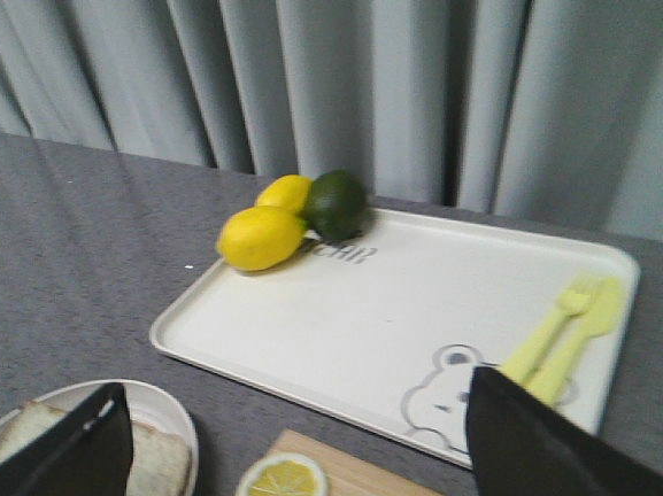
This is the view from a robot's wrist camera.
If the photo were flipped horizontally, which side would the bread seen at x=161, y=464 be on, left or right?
right
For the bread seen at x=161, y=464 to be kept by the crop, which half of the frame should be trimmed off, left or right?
right
